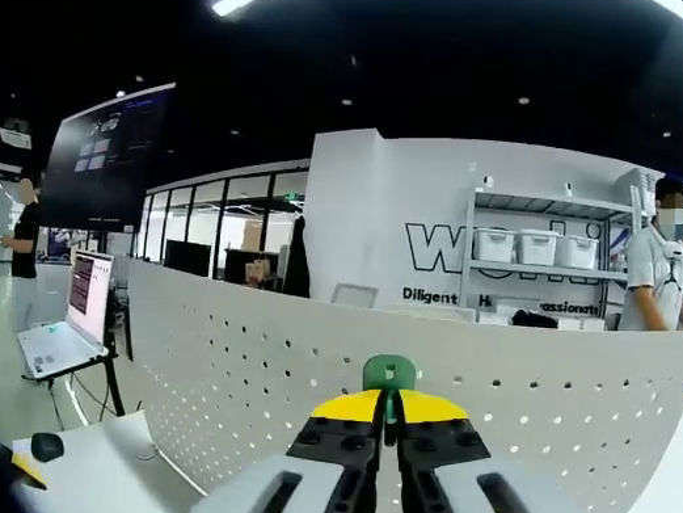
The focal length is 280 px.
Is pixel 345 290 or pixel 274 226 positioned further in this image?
pixel 274 226

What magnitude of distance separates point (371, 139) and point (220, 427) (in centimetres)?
290.3

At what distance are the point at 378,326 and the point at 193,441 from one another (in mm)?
334

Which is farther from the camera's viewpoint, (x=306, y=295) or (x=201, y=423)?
(x=306, y=295)

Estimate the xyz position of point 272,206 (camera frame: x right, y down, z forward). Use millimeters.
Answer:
(-1068, -750, 4092)

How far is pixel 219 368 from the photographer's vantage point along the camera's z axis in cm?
24.7

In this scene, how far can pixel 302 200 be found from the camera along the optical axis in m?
3.811

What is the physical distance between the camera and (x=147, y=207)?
5.543 m

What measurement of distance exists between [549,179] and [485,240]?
122.4cm

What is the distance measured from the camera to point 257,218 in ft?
13.820

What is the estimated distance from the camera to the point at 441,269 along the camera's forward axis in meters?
2.515

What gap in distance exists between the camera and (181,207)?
510.0cm

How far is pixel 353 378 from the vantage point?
183mm

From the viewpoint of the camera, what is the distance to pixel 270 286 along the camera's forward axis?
288.7 cm

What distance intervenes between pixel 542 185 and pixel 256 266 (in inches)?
122.51

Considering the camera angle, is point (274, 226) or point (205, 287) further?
point (274, 226)

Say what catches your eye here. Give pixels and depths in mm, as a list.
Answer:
- white perforated mounting plate (498, 396): 139 mm
- green plastic hook (390, 371): 121 mm

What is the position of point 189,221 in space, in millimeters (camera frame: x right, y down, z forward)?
(-3080, -703, 4946)
